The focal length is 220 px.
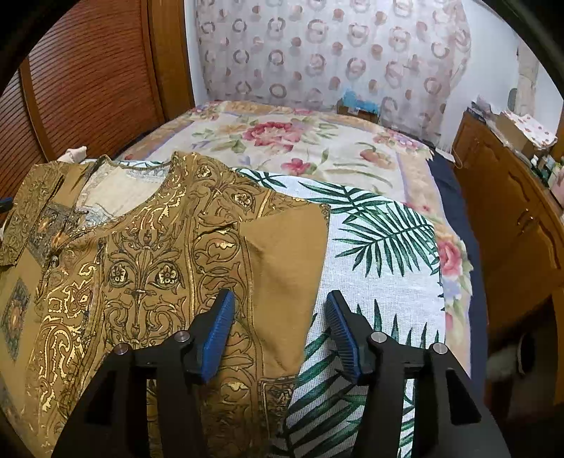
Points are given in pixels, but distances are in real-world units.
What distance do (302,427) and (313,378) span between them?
0.099 feet

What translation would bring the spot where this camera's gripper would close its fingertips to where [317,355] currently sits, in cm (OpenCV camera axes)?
(2.0, 2.8, -2.0)

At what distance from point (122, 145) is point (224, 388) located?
1.114 meters

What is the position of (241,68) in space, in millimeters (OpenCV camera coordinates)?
(-320, -1419, 1380)

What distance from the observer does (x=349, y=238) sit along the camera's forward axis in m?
0.151

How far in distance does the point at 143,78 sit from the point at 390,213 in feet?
4.014

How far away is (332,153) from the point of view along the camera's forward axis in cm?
69.1

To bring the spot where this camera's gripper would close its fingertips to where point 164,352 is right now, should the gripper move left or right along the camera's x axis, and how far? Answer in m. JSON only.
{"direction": "left", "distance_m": 0.044}

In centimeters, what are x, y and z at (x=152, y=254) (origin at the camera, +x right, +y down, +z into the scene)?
(-9.0, 1.0, 13.6)

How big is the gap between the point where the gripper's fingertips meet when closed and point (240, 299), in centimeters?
2.5

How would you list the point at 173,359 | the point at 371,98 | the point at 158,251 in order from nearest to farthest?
the point at 173,359, the point at 158,251, the point at 371,98

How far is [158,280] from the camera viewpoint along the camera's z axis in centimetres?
12.6

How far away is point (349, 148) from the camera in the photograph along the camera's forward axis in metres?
0.725

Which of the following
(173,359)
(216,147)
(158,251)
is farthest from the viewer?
(216,147)

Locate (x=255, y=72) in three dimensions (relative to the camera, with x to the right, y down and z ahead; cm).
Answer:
(-20.6, -135.6, 139.1)

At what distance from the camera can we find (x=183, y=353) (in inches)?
2.62

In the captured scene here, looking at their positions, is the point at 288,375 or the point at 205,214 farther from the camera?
the point at 205,214

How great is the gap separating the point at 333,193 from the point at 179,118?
1.123 meters

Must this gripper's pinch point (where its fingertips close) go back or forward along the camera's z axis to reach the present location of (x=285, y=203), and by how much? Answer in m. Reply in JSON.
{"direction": "forward", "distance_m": 0.034}

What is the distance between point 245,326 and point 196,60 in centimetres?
222.2

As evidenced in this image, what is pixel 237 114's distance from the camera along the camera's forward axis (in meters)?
0.934

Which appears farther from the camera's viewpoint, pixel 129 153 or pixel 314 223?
pixel 129 153

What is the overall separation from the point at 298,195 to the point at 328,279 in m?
0.075

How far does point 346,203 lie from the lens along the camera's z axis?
0.565ft

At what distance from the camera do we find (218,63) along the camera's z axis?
138.0cm

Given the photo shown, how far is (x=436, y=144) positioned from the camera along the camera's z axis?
1322 mm
